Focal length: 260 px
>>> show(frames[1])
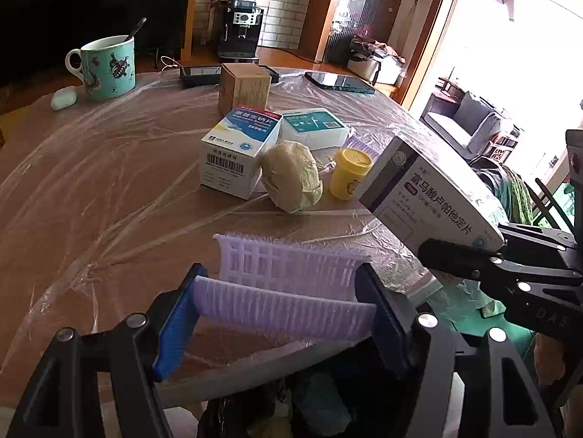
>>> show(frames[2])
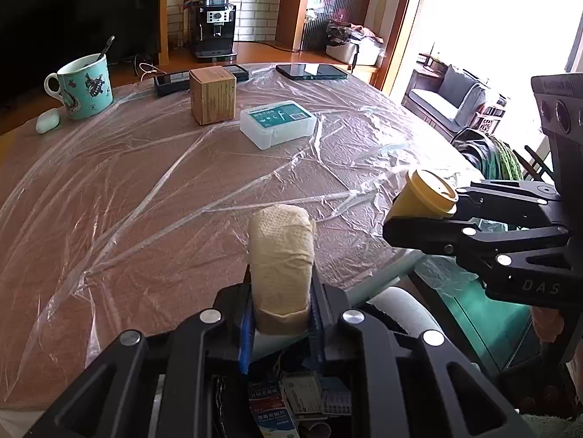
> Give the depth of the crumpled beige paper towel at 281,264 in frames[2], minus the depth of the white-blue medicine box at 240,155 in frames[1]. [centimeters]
-10.0
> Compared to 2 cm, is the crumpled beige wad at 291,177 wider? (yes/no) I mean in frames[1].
Yes.
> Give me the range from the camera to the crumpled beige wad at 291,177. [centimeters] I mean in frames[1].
18.7
